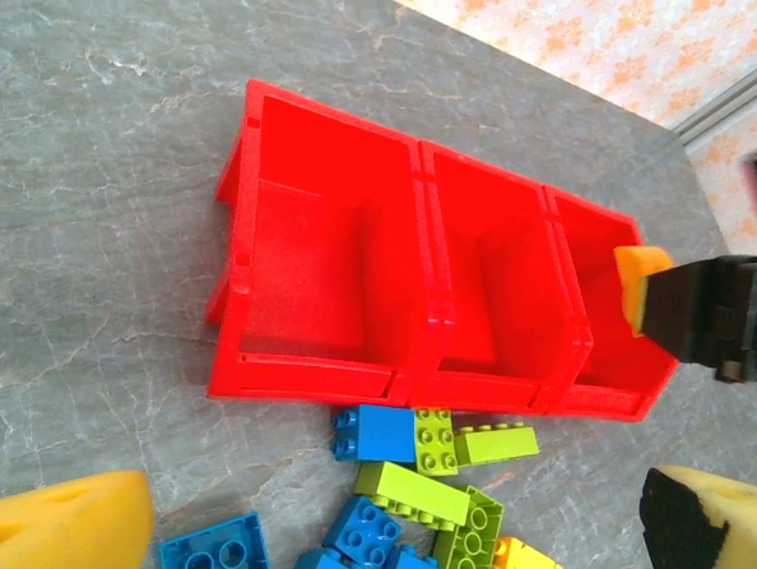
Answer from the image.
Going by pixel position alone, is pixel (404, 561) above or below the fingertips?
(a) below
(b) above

a

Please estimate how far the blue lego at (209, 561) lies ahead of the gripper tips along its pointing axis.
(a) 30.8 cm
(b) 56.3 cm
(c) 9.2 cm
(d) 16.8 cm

c

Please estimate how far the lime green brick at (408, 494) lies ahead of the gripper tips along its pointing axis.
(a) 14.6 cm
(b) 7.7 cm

a

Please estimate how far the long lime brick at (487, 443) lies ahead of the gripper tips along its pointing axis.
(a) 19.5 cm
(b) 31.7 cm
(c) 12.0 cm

a

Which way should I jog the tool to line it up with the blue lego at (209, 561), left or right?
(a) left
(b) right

a

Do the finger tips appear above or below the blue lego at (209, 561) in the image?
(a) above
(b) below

a

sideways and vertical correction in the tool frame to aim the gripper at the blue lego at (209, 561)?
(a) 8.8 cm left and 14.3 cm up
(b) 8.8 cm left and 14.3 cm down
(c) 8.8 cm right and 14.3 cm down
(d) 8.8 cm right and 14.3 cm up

b

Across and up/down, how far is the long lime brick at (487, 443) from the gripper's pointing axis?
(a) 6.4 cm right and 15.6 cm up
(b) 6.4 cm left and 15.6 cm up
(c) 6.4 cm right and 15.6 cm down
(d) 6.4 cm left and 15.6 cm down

c

